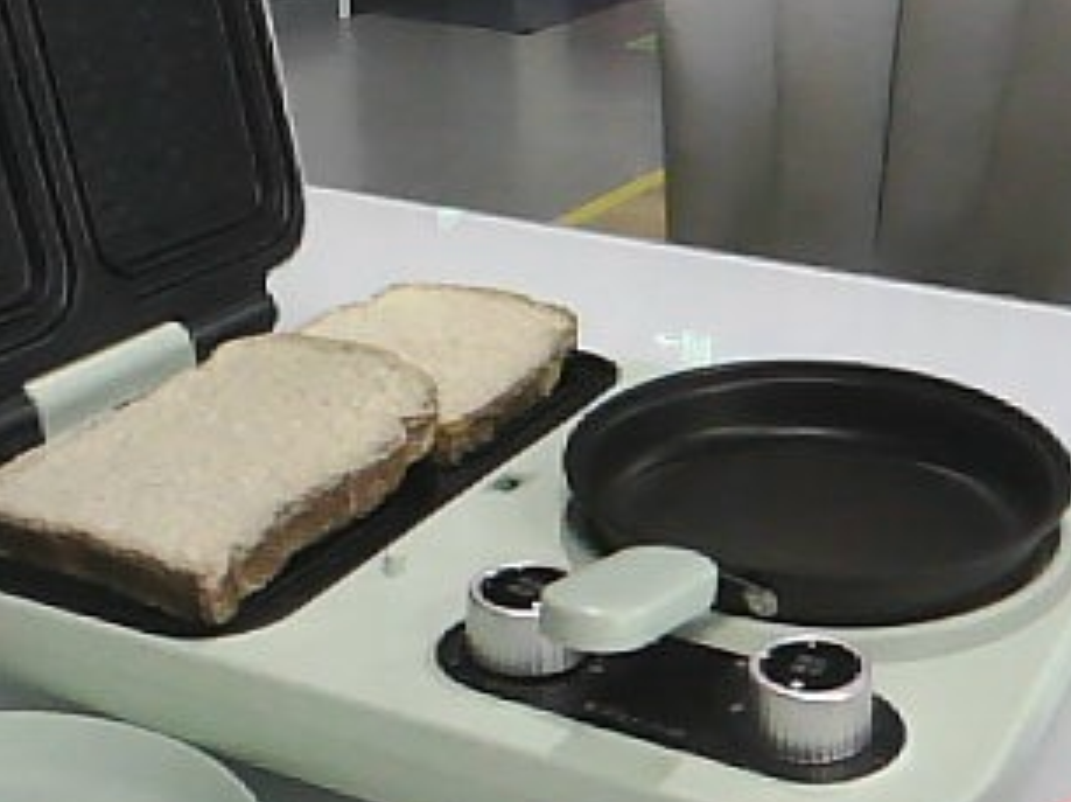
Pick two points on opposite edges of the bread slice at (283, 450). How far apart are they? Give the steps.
Real size ≈ 13.3 cm
Opposite edges: (64, 569), (424, 374)
Size in the image = √((424 − 64)² + (569 − 374)²) = 409 px
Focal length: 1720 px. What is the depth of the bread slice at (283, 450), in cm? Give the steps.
Depth = focal length × real size / size in the image = 1720 × 13.3 / 409 = 55.9 cm
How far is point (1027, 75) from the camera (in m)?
1.73
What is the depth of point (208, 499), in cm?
51.6
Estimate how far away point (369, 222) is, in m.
1.03
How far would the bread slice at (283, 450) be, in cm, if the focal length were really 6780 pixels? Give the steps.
Depth = focal length × real size / size in the image = 6780 × 13.3 / 409 = 220.5 cm
